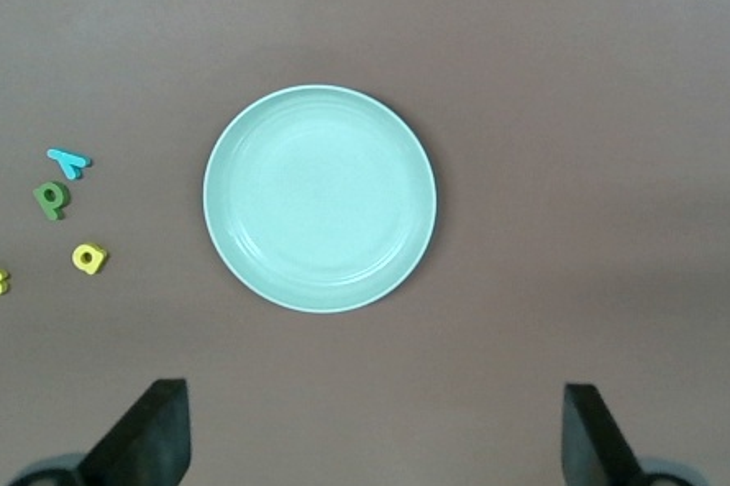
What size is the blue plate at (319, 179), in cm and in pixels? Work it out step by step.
True size ~ 19.8 cm
Opposite edges: (204, 198), (435, 198)
Size in the image = 435 - 204 = 231 px
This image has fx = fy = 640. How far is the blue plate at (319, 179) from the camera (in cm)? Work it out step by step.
Distance from the camera = focal length * true size / size in the image = 640 * 19.8 / 231 = 54.9 cm
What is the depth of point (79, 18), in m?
0.546
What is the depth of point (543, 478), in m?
0.606
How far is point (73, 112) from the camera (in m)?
0.559
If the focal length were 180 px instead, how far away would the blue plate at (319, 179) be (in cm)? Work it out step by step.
Distance from the camera = focal length * true size / size in the image = 180 * 19.8 / 231 = 15.4 cm
